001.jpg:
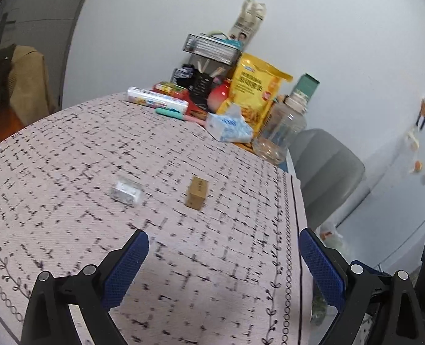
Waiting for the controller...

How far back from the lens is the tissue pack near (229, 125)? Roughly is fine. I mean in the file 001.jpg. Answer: 528 mm
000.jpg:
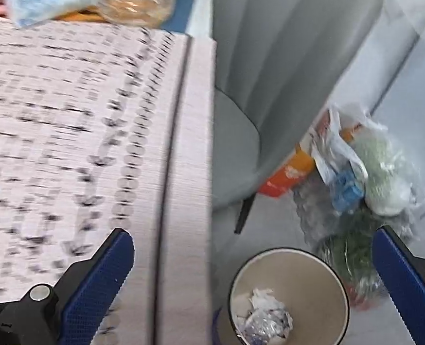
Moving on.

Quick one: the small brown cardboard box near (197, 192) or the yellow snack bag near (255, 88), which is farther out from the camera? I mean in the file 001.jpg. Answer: the yellow snack bag
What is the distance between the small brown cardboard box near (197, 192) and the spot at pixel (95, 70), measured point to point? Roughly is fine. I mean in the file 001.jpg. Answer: 1435 mm
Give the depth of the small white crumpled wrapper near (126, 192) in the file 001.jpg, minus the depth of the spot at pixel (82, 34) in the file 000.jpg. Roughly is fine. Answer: -98 mm
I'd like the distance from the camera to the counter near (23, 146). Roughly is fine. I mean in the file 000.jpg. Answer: 223 mm
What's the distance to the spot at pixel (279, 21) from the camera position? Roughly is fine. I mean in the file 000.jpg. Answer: 633 mm
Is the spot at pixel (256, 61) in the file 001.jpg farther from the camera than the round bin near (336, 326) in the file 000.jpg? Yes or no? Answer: yes
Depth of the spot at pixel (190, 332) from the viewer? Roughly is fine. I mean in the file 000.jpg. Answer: 168 mm
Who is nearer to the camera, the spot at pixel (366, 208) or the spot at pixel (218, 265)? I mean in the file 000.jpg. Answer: the spot at pixel (366, 208)
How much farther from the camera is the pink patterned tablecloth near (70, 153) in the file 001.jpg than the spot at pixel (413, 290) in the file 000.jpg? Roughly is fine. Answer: 208 mm
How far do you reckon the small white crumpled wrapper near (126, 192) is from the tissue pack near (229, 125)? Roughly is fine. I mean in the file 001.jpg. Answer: 365 mm
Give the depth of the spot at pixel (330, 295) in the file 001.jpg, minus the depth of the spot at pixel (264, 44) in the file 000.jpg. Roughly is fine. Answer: -621 mm
